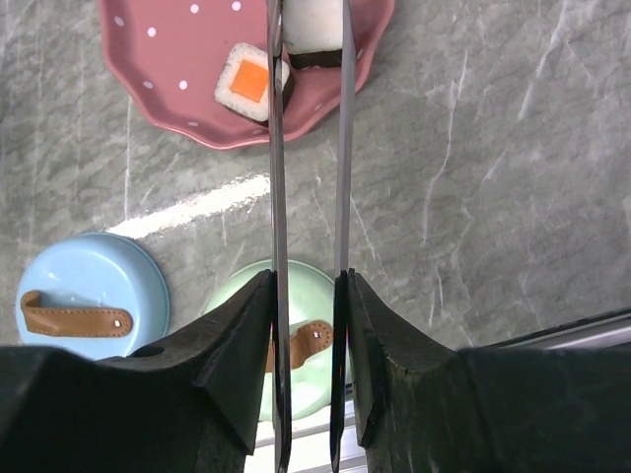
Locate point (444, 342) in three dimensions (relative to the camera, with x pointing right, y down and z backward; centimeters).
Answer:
(8.3, 7.4, -26.4)

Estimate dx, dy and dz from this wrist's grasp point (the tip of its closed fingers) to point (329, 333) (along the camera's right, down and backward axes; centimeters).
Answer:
(1.0, 4.5, -9.7)

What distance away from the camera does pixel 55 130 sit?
11.41 inches

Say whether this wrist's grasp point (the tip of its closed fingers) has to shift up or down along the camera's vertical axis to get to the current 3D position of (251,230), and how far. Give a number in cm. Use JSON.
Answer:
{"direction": "up", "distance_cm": 2.1}

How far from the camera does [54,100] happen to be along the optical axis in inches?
11.38

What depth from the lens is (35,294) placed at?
0.867 ft

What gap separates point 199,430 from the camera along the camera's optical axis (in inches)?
2.48

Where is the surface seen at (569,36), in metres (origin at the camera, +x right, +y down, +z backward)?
(0.160, -0.128, -0.248)

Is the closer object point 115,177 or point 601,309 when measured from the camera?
point 601,309

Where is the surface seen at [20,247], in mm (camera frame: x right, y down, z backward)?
(-234, 11, -297)

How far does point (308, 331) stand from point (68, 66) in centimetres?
26.4

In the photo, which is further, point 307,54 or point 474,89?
point 474,89

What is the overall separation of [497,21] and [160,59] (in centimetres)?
23.0

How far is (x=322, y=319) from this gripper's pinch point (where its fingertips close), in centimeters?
10.5

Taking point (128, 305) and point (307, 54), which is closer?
point (307, 54)

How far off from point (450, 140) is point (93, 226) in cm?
26.6

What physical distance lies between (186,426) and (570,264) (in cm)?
26.8

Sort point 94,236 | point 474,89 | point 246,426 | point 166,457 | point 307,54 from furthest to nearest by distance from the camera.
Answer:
point 94,236, point 474,89, point 307,54, point 246,426, point 166,457

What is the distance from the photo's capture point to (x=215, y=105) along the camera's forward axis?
0.266m

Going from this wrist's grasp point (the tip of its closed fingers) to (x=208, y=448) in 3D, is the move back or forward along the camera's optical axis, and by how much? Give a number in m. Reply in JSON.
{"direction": "back", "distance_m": 0.080}

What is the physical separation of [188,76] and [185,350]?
24.2cm

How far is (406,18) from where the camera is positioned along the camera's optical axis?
25.9 cm

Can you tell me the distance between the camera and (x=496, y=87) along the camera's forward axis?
0.254 m

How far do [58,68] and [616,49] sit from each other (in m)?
0.389

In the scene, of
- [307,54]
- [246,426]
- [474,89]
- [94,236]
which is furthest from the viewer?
[94,236]

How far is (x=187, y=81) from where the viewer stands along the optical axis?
268mm

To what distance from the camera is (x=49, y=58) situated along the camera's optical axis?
0.288 m
